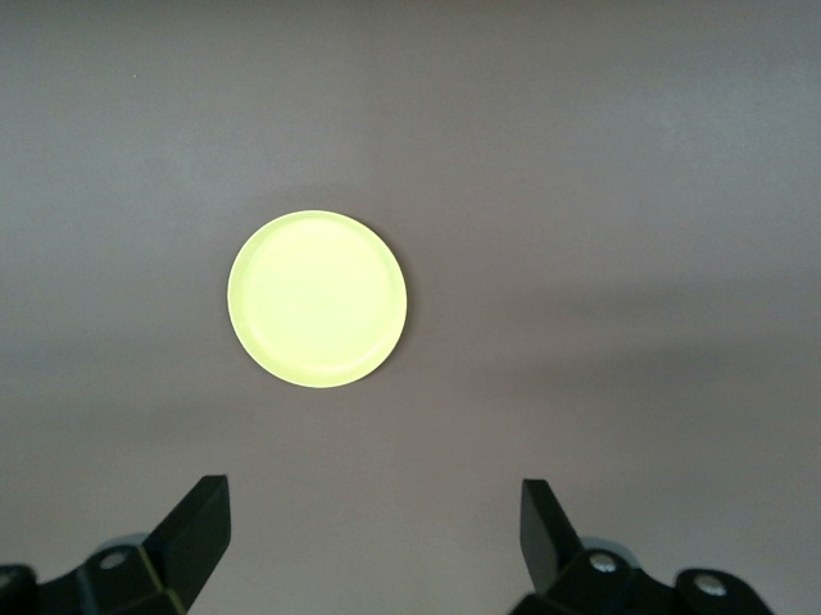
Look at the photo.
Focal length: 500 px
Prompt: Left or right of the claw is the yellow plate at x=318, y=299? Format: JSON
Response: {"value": "left"}

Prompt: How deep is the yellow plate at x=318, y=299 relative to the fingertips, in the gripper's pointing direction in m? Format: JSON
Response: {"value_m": 0.372}

